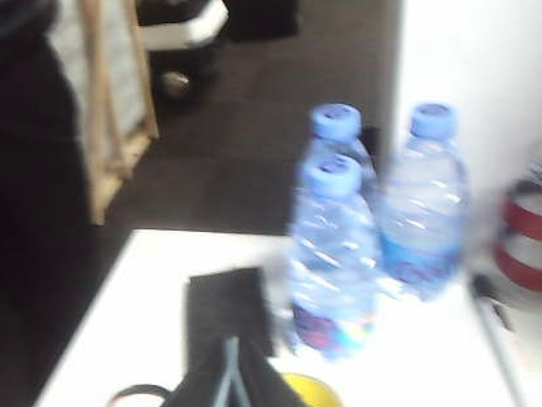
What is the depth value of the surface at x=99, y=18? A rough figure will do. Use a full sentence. The depth at the surface at x=99, y=18 is 2.0 metres.
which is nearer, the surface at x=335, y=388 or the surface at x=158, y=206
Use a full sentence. For the surface at x=335, y=388 versus the surface at x=158, y=206, closer to the camera is the surface at x=335, y=388.
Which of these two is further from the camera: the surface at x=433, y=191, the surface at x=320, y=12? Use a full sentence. Between the surface at x=433, y=191 and the surface at x=320, y=12, the one lying at greater depth is the surface at x=320, y=12.
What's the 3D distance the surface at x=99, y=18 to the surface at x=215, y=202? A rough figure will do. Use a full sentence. The segment joining the surface at x=99, y=18 and the surface at x=215, y=202 has a length of 0.8 metres.
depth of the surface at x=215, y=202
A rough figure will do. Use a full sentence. From the lens, the surface at x=215, y=202 is about 2.1 metres away.
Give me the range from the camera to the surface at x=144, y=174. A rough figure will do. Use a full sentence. The depth at the surface at x=144, y=174 is 2.3 metres.
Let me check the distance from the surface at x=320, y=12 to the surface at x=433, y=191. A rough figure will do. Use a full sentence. Taking depth into account, the surface at x=320, y=12 and the surface at x=433, y=191 are 3.4 metres apart.
